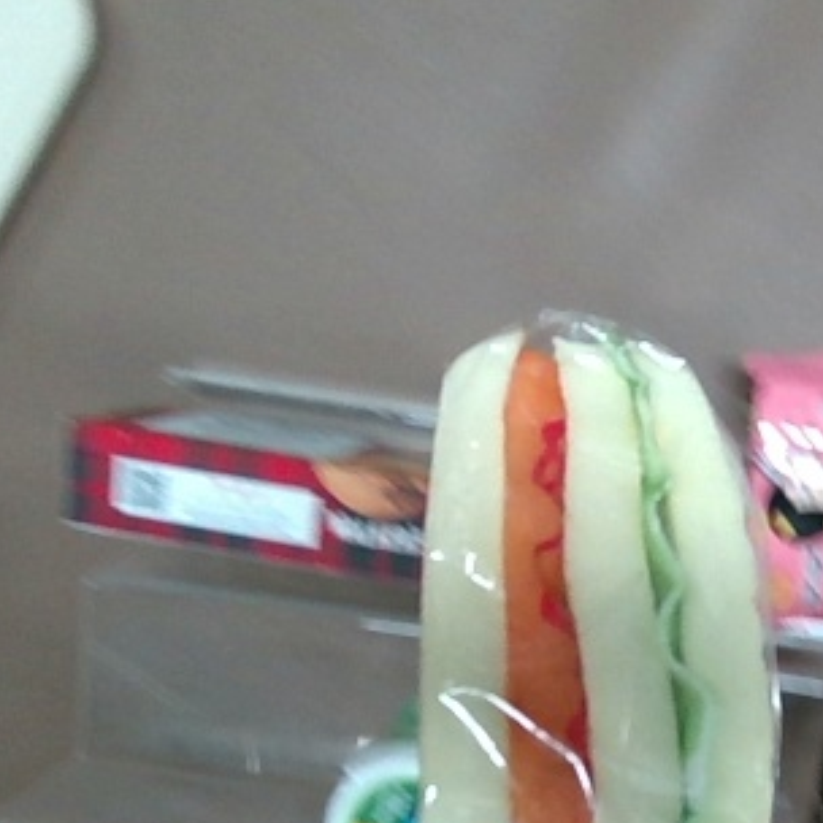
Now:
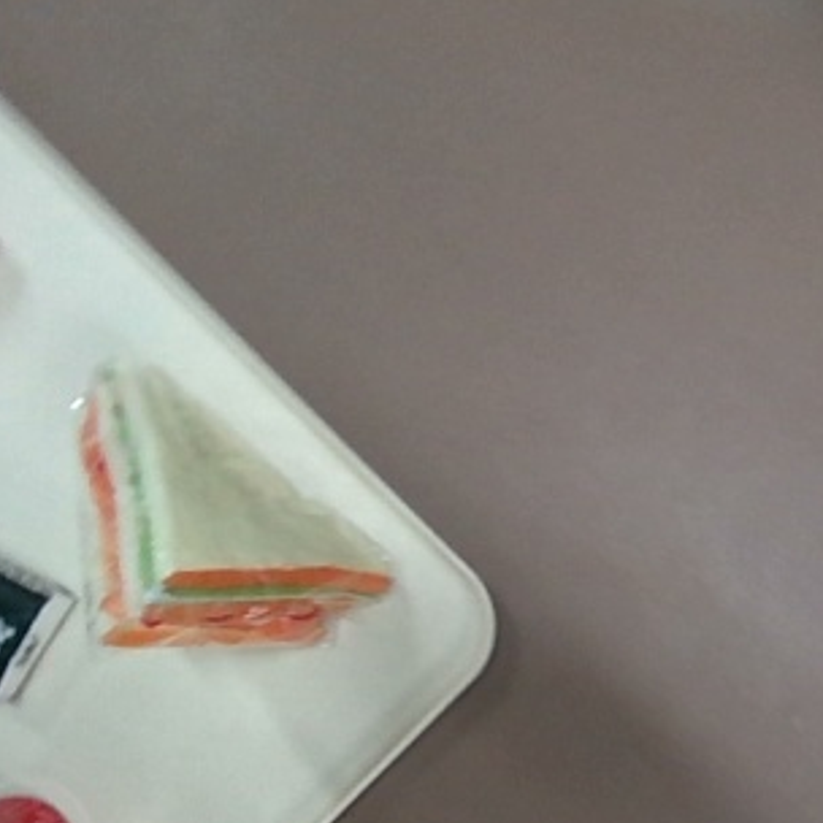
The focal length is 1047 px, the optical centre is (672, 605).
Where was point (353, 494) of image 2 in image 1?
out of view
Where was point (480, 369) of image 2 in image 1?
out of view
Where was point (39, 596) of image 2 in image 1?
out of view
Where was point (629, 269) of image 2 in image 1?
out of view
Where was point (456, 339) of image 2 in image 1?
out of view
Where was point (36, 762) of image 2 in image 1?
out of view
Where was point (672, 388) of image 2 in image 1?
out of view
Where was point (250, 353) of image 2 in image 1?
out of view
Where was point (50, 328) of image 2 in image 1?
out of view
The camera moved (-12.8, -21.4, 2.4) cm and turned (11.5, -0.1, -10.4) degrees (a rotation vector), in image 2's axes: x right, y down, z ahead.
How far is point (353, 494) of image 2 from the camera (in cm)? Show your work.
Match in image 1: out of view, so can't triangulate
Estimated depth ≈ 46.3 cm
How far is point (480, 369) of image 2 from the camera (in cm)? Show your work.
Match in image 1: out of view, so can't triangulate
Estimated depth ≈ 46.4 cm
